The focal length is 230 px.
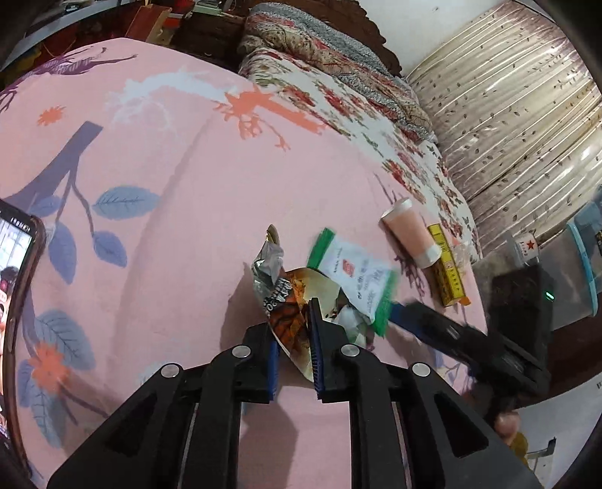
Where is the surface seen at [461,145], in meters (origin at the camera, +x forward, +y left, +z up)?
(1.292, -1.270, 0.819)

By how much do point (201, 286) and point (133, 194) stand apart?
80 millimetres

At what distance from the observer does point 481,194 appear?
1174mm

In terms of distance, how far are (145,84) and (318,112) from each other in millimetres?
511

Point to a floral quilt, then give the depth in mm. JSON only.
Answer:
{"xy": [338, 105], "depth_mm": 745}

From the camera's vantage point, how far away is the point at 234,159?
0.638 feet

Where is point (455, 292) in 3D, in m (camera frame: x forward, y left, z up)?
(0.271, -0.229, -0.057)

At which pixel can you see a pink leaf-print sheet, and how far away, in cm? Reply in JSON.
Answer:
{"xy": [211, 196], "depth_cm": 16.2}

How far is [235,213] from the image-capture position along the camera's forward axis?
0.168m

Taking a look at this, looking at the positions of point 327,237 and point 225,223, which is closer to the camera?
point 225,223

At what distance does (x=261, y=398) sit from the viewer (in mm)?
62

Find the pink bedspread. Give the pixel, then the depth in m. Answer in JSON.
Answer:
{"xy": [187, 180], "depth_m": 0.155}

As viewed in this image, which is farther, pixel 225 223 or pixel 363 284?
pixel 363 284

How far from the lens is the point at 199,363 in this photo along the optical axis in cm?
10.9

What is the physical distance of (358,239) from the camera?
0.246 m

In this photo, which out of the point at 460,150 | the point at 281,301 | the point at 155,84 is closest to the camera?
the point at 281,301

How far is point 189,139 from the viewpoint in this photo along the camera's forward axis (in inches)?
6.82

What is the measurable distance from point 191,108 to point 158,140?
7.3 centimetres

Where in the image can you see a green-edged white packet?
(353, 272)

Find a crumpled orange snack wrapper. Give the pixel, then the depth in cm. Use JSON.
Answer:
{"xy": [289, 296], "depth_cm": 10.4}

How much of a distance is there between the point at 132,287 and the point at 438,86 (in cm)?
243.3

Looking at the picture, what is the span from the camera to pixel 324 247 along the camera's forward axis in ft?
0.658
